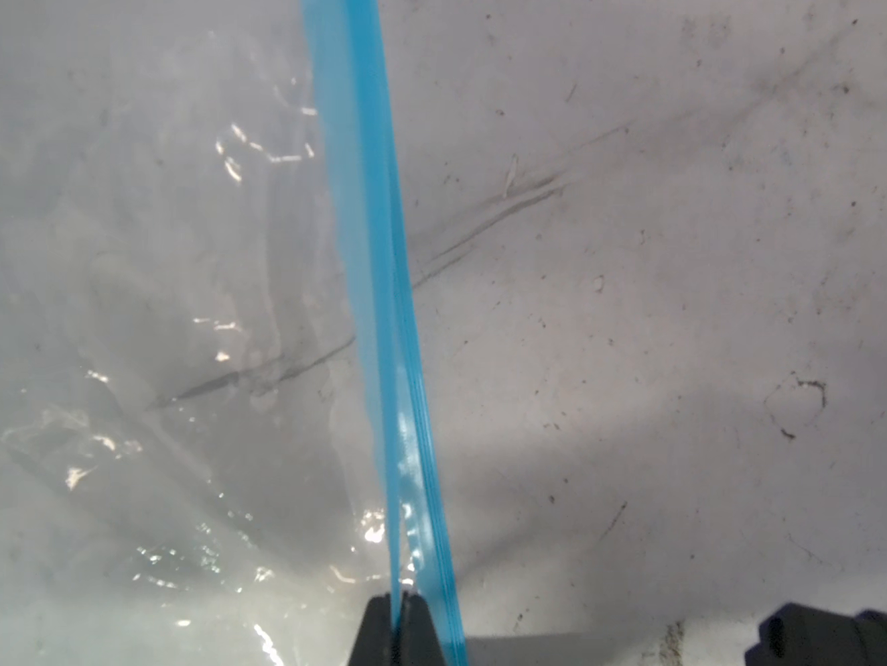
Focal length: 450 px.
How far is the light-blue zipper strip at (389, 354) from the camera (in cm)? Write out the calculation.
Real size: about 1.5 cm
Edge pixels: (360, 359), (419, 351)
Apparent size = sqrt((419 - 360)^2 + (359 - 351)^2) = 60 px
Depth = focal length * real size / apparent size = 450 * 1.5 / 60 = 11.2 cm
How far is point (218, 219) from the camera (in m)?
0.104
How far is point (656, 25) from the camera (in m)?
0.120
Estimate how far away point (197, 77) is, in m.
0.099
